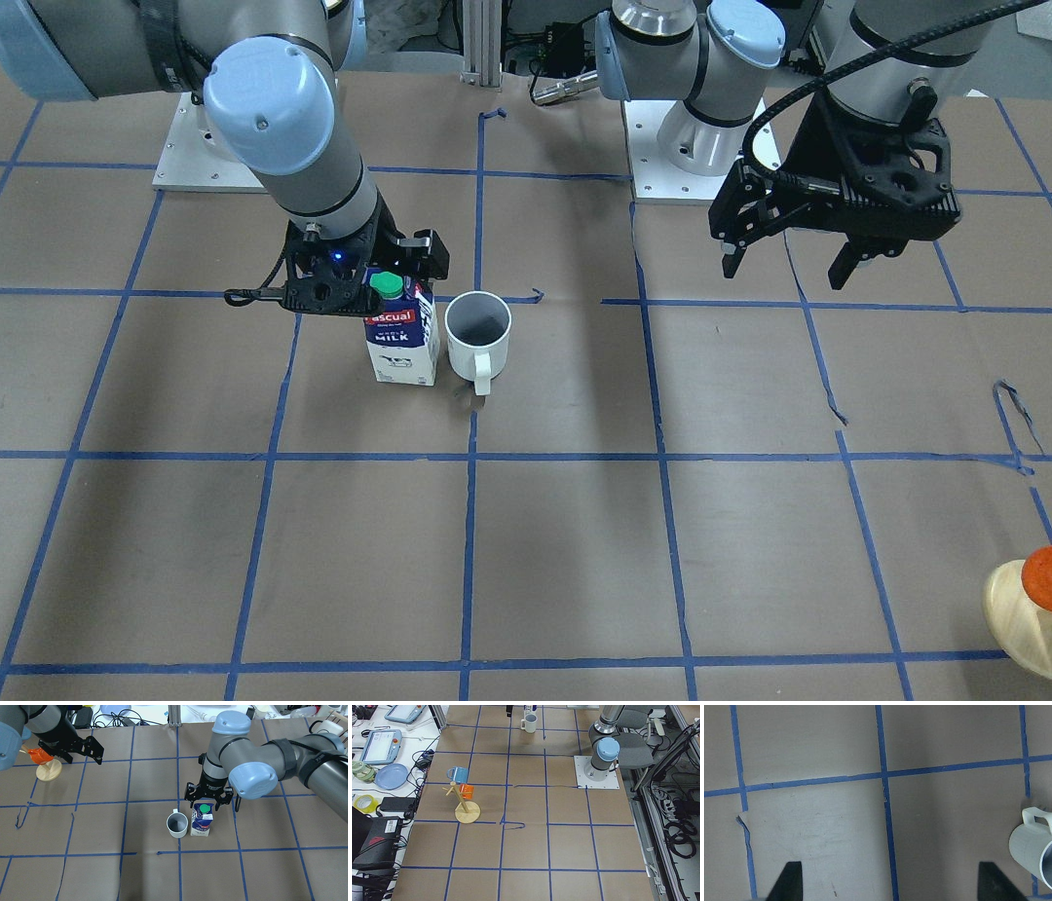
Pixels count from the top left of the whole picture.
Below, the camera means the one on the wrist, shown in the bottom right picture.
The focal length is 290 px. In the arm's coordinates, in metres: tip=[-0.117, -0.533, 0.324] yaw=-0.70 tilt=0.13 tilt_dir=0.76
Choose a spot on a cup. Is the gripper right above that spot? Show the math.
Cup: pixel (1041, 848)
Spot straight below the gripper: (872, 801)
Error right in the image ≈ 0.234 m
Error up in the image ≈ -0.063 m
Image right, in the arm's axes = (cos(yaw), sin(yaw)) = (cos(-0.70), sin(-0.70)) = (0.765, -0.644)
Image up, in the arm's axes = (-sin(yaw), cos(yaw)) = (0.644, 0.765)
Move = error right × image right + error up × image up = 0.234 × (0.765, -0.644) + (-0.063) × (0.644, 0.765) = (0.138, -0.199) m
Target = tip + move = (-0.117, -0.533) + (0.138, -0.199) = (0.021, -0.732) m
Length of the move = √(0.138² + (-0.199)²) = 0.242 m
Lined up (within 0.02 m)? 0.242 ≥ 0.02, so no
